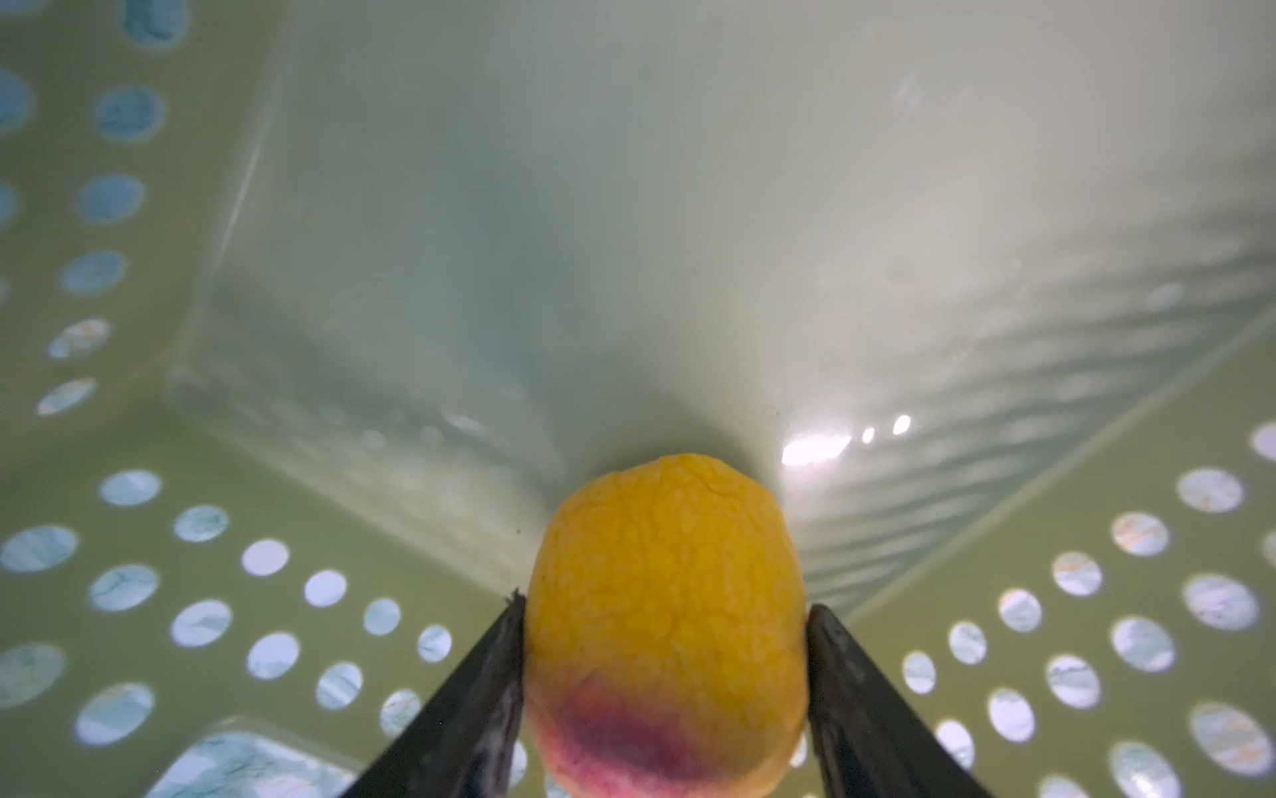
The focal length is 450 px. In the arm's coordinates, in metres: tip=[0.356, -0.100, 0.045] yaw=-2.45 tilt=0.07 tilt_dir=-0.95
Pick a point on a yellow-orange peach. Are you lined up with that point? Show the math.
Yellow-orange peach: at (666, 621)
Spot straight below the gripper: (659, 628)
Offset right in the image ≈ 0.001 m
Offset up in the image ≈ 0.016 m
Image right, in the arm's axes = (cos(yaw), sin(yaw)) = (cos(-2.45), sin(-2.45)) = (-0.770, -0.638)
Image up, in the arm's axes = (-sin(yaw), cos(yaw)) = (0.638, -0.770)
Move = offset right * image right + offset up * image up = 0.001 * (-0.770, -0.638) + 0.016 * (0.638, -0.770) = (0.009, -0.013) m
New position = tip + move = (0.356, -0.100) + (0.009, -0.013) = (0.365, -0.113) m
Distance to move = sqrt(0.009^2 + (-0.013)^2) = 0.016 m
Lined up (within 0.02 m)? 0.016 < 0.02, so yes
